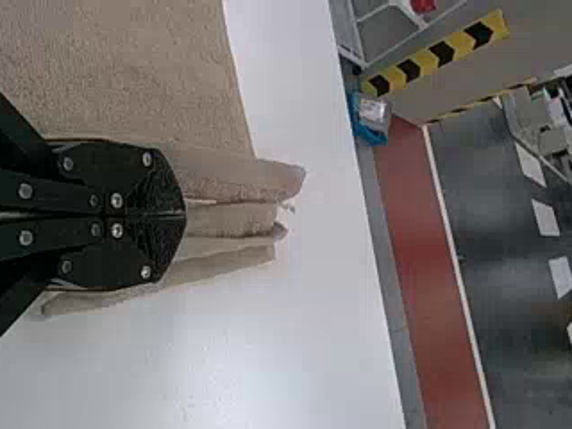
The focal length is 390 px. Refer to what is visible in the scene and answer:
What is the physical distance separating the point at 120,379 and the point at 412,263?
218.8cm

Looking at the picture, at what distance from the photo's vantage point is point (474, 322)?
2726 mm

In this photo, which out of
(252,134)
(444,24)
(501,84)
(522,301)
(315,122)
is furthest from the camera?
(522,301)

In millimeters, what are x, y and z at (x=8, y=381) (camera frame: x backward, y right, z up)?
(-166, -112, -68)

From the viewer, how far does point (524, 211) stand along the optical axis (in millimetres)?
5058

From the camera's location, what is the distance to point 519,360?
329.9cm

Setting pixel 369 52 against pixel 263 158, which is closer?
pixel 263 158

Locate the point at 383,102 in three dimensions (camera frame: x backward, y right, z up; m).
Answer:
(-2.064, 0.529, 0.606)

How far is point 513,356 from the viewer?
3203 mm

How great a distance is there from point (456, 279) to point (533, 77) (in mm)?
1399

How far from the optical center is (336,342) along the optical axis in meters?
0.311

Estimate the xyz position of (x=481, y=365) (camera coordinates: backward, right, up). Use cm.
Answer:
(-261.4, 137.2, -106.0)

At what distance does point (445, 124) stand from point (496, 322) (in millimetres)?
1766

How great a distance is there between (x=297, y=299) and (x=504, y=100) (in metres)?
6.682

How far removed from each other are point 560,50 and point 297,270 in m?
2.445

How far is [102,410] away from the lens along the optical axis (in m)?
0.186

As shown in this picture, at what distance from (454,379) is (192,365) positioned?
2457 mm

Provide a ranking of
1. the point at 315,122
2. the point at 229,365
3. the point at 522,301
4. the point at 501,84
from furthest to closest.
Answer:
the point at 522,301
the point at 501,84
the point at 315,122
the point at 229,365

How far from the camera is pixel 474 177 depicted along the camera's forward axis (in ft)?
11.949

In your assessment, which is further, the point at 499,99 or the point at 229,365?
the point at 499,99

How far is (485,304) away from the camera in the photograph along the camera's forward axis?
297.3cm

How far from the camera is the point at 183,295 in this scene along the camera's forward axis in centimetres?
23.0
